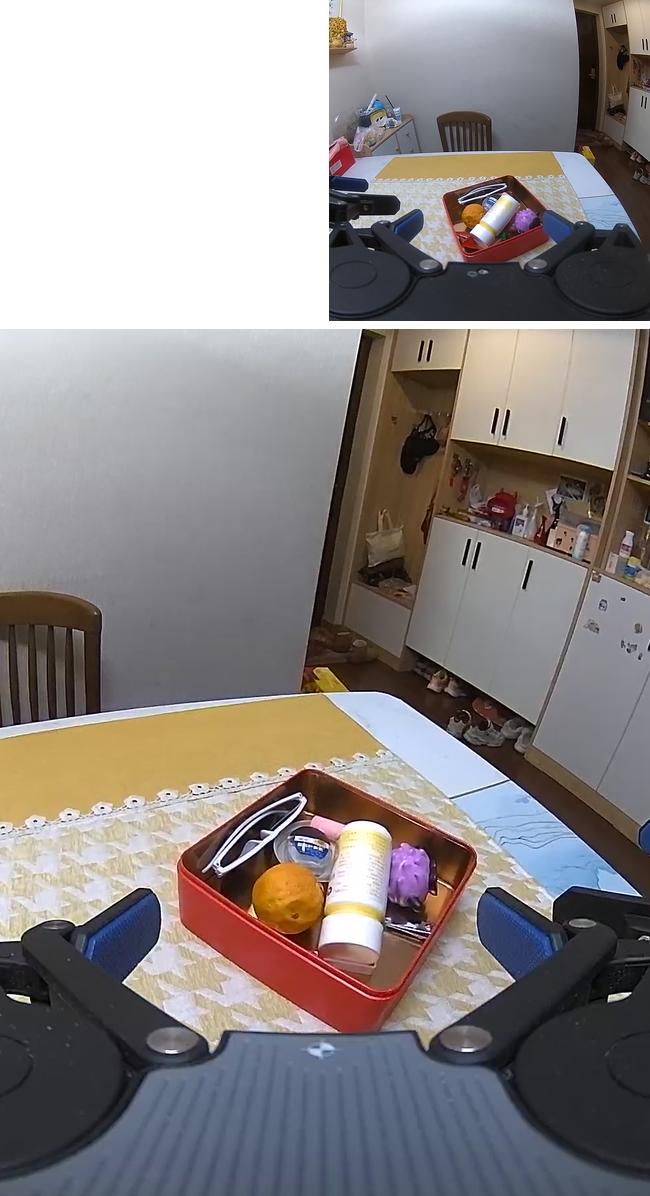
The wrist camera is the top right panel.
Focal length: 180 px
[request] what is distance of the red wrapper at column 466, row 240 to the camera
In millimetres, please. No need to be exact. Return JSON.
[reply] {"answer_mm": 334}
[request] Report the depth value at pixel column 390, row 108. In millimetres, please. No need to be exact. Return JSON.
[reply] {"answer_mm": 1172}
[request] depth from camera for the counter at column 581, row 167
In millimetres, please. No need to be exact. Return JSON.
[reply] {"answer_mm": 574}
